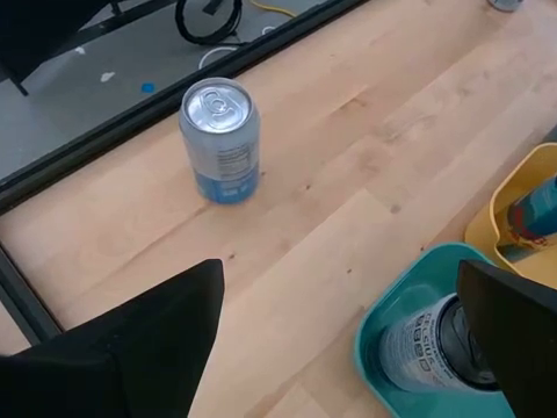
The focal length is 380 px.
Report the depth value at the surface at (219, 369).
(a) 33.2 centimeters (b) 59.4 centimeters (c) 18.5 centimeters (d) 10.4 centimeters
(a)
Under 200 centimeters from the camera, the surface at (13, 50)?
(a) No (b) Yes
(b)
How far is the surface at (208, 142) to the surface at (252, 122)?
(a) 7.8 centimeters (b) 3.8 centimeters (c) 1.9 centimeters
(b)
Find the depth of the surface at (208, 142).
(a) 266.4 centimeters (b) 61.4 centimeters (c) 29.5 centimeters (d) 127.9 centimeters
(c)
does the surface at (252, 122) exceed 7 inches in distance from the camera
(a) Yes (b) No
(a)
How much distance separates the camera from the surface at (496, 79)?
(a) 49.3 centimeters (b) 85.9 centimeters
(a)
